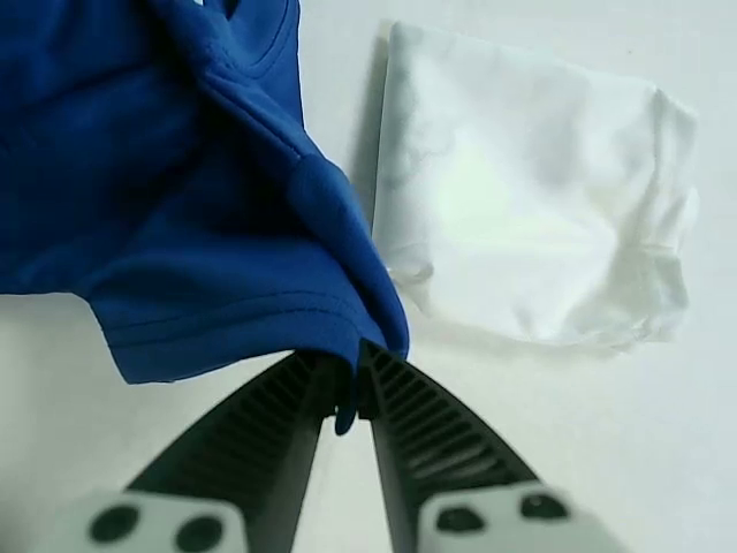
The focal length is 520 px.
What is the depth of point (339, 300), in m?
0.138
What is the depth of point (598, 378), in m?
0.269
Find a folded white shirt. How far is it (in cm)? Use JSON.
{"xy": [530, 197], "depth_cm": 23.7}
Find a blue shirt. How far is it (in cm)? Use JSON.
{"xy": [197, 173], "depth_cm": 18.2}
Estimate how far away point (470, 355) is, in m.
0.248
